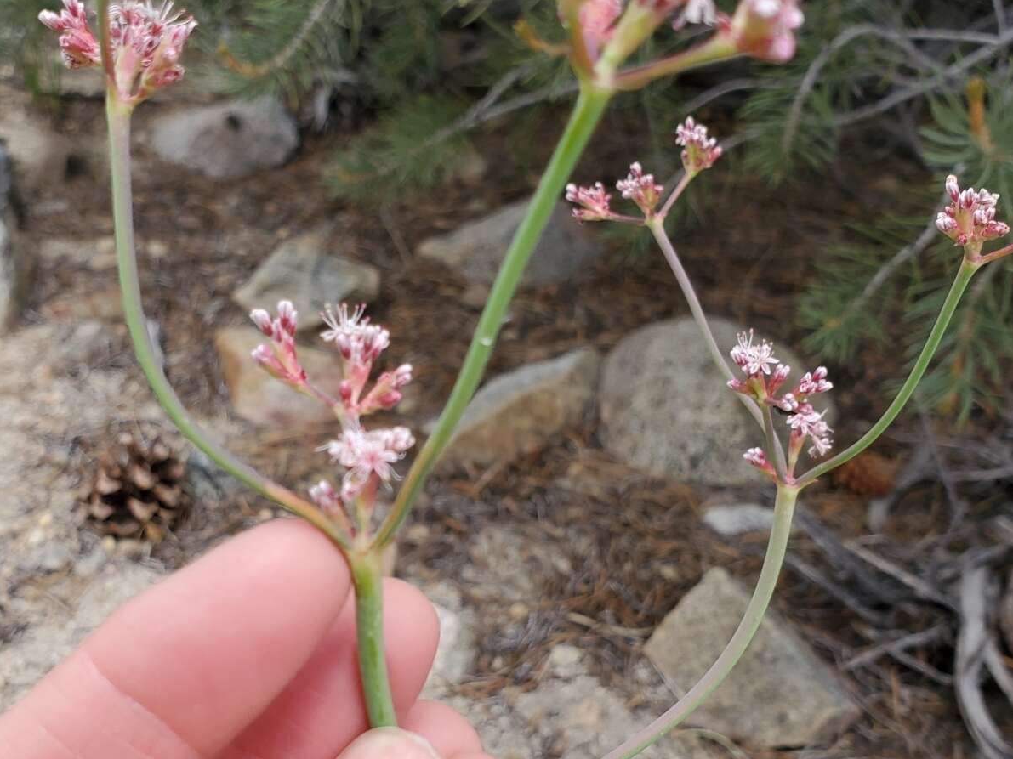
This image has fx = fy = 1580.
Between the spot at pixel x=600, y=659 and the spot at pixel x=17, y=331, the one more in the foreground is the spot at pixel x=600, y=659.
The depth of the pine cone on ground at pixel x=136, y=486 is 84 cm.
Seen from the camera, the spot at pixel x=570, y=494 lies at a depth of 88 cm.
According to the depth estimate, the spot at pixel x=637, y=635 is 79 cm from the camera.
